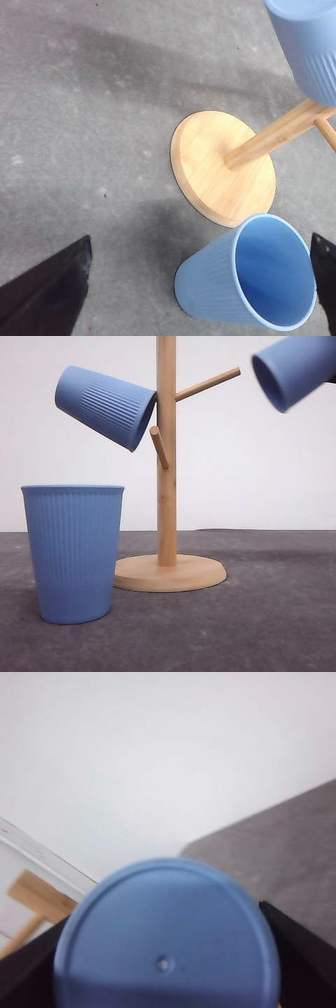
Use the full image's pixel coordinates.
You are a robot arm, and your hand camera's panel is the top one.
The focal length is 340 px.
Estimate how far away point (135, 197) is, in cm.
33.8
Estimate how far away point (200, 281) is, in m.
0.274
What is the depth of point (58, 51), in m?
0.361
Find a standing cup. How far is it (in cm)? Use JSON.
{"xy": [252, 285], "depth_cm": 32.0}
